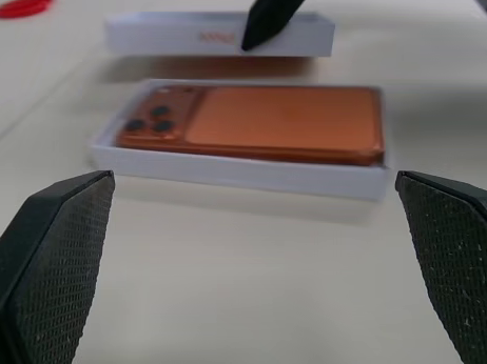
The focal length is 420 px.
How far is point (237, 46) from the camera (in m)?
0.324
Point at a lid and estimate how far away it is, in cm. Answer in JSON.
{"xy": [217, 33], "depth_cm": 32.1}
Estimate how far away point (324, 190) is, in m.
0.220
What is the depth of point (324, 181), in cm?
21.7
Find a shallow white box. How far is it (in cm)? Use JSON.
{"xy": [238, 173], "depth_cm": 22.9}
